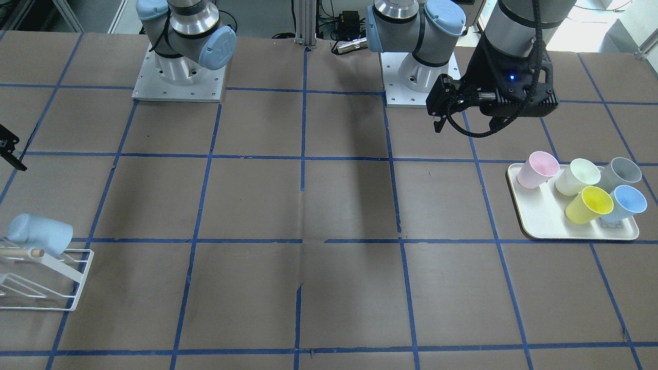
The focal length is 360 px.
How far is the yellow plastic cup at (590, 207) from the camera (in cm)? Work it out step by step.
Edges: (574, 223), (606, 191)
Real size ≈ 10.5 cm
Apparent size = √((606 - 574)² + (223 - 191)²) = 45 px
Depth = focal length × real size / apparent size = 360 × 10.5 / 45 = 84.0 cm
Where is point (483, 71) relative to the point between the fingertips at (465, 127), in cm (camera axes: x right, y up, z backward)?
-2.5, 4.9, 12.8
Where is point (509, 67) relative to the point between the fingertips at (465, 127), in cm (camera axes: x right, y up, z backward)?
-0.5, 4.5, 15.3
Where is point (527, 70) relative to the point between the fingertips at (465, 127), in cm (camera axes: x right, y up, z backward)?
0.8, 3.7, 16.7
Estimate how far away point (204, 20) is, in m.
0.833
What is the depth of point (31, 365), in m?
0.696
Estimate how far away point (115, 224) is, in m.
0.854
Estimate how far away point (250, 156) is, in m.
0.965
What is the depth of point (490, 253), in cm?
86.0
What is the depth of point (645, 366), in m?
0.749
